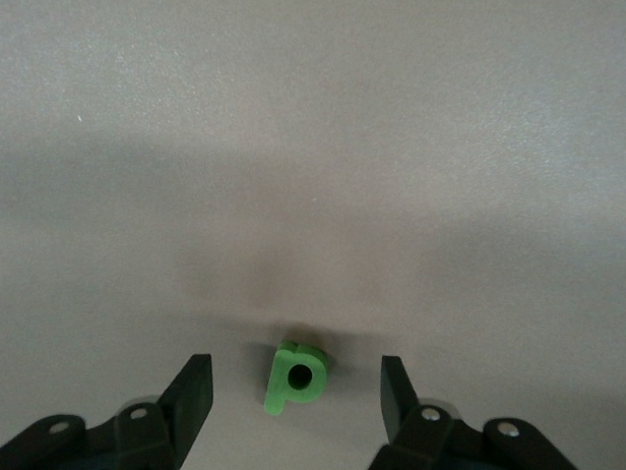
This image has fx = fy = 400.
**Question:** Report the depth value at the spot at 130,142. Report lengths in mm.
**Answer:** 161

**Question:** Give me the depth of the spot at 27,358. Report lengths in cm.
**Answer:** 18.2

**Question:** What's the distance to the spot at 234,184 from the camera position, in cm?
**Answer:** 16.2

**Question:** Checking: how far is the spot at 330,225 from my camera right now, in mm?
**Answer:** 162

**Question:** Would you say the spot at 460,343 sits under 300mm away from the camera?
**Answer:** yes

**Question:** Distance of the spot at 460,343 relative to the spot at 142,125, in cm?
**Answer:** 16.1

